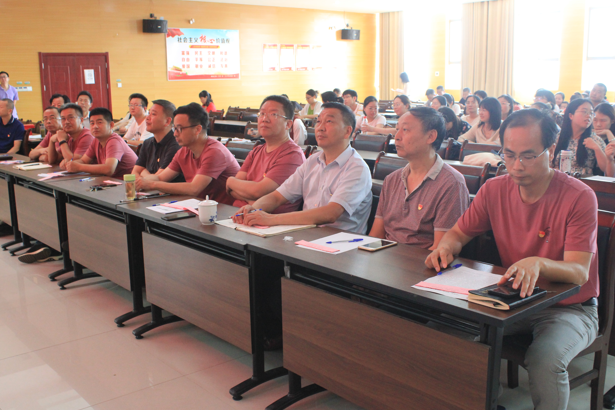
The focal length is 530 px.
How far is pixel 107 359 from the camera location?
8.54 ft

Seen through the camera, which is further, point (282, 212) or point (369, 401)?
point (282, 212)

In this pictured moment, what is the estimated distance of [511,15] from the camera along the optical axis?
12.1m

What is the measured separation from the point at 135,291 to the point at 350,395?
1.66 meters

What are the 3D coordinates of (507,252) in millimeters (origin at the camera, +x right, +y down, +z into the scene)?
(742, 177, 1953)

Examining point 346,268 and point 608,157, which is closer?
point 346,268

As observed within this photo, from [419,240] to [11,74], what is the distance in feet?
33.3

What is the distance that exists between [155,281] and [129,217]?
407 mm

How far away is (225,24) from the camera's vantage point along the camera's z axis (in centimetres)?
1240

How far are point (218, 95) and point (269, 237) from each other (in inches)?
430

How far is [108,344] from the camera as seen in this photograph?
277 cm

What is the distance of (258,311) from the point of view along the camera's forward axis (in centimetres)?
223

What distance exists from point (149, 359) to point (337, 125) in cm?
150

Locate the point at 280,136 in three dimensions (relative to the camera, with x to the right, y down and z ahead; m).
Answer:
(-0.16, -0.41, 3.12)

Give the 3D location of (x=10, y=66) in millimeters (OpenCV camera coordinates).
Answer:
(-5625, -2615, 9935)

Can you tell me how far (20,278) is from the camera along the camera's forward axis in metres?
3.83

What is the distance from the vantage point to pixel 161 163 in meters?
3.81

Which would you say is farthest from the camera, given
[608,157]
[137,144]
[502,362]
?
[137,144]

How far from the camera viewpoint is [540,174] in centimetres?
181

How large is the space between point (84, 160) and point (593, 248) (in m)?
3.90

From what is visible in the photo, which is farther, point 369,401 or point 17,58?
point 17,58

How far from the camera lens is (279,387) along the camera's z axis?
2.34 m

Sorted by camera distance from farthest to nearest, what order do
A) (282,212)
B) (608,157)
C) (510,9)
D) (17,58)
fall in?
(510,9) → (17,58) → (608,157) → (282,212)
